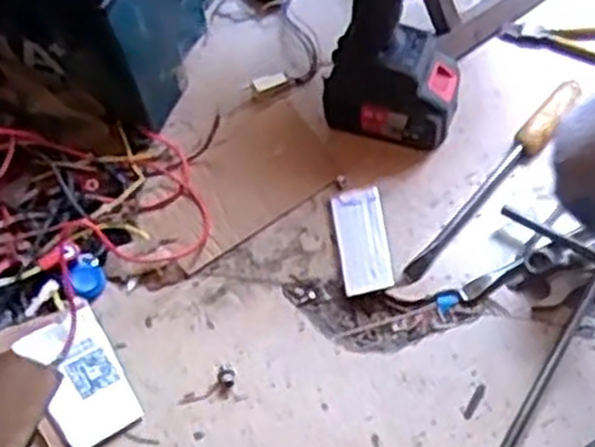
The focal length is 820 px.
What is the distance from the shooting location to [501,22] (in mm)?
812

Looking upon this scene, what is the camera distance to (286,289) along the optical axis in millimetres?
684

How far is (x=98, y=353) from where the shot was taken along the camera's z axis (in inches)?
25.94

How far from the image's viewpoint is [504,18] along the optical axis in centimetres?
81.6

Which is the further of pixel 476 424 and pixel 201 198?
pixel 201 198

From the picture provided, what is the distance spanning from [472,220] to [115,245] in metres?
0.292

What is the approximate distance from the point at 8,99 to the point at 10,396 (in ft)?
1.571

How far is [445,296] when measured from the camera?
0.665 metres

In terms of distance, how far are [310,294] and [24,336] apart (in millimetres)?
208

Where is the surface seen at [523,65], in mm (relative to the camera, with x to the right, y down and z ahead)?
(225, -158, 788)

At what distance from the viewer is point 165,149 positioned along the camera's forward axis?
0.766 m

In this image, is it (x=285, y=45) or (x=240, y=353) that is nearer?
(x=240, y=353)

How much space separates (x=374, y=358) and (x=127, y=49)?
31.7cm

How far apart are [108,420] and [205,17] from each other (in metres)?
0.409

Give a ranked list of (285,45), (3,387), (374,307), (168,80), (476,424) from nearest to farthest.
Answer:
(3,387) < (476,424) < (374,307) < (168,80) < (285,45)

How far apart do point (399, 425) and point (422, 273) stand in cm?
13.0

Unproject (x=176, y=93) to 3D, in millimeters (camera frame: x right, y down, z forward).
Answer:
(-102, -116, 775)

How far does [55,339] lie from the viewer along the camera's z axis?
660 mm

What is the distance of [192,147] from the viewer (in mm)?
766

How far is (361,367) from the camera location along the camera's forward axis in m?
0.640

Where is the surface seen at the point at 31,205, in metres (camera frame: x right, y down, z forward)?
(-0.208, -0.015, 0.735)

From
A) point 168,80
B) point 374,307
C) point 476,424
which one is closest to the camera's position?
point 476,424
